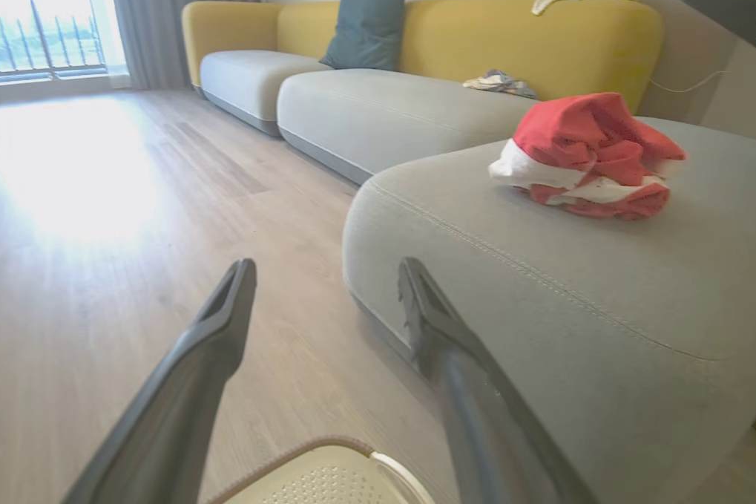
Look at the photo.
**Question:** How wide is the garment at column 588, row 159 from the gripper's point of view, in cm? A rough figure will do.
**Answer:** 19 centimeters

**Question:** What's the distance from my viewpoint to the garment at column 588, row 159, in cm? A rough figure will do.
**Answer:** 43 centimeters

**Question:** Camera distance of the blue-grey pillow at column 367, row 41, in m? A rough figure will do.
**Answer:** 1.74 meters

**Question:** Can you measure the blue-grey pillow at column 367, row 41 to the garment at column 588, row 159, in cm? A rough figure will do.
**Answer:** 155 centimeters

